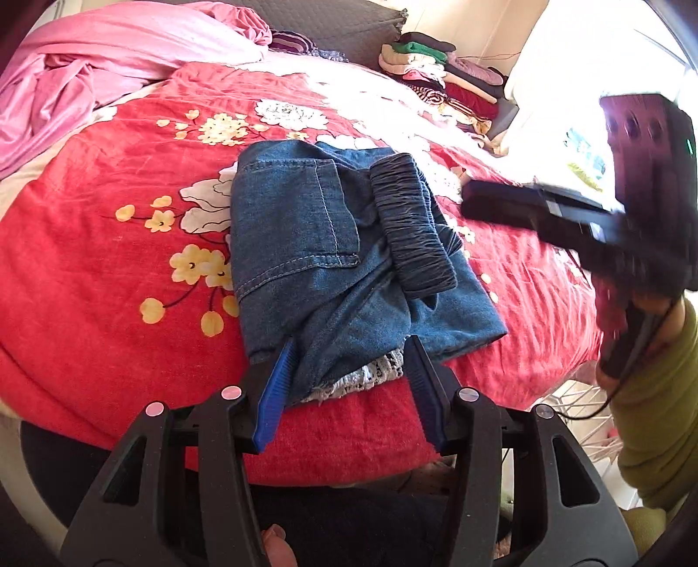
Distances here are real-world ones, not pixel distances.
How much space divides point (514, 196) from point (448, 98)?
1923 millimetres

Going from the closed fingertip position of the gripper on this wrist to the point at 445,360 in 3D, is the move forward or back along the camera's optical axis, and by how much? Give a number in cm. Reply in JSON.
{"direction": "forward", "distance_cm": 4.0}

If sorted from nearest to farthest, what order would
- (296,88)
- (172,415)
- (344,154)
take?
(172,415) → (344,154) → (296,88)

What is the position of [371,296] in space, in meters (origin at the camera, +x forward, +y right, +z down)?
(0.131, 0.011, 0.009)

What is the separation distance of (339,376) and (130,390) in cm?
11.1

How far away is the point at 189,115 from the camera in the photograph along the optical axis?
257 mm

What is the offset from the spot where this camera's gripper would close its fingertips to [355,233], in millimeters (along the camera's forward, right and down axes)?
(12, 4, -59)

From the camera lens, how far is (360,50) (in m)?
1.514

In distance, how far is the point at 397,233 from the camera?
0.153m

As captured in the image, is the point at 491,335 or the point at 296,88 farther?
the point at 296,88

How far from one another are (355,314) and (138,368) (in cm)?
12.0

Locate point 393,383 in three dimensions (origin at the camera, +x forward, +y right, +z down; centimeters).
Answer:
(16.8, 3.0, 7.1)

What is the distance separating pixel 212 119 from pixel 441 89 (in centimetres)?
178.3

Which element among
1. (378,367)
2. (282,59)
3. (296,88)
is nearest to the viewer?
(378,367)

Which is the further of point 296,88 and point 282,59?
point 282,59

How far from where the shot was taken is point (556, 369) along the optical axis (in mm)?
238

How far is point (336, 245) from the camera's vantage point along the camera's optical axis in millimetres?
136

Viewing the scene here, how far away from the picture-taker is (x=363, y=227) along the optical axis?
15.5cm

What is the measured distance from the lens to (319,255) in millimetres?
132

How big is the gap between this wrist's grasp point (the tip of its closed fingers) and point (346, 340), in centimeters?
1.8

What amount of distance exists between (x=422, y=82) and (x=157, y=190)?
1850mm

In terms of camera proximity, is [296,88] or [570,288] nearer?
[570,288]

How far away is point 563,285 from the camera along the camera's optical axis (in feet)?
1.016

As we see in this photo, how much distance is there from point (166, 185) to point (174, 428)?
20.1 centimetres

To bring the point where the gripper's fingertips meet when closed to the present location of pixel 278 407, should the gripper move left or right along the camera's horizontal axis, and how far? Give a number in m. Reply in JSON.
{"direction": "left", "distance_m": 0.025}

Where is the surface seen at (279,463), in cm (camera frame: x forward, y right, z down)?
(11.5, -3.7, 9.9)

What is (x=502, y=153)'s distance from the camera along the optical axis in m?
1.446
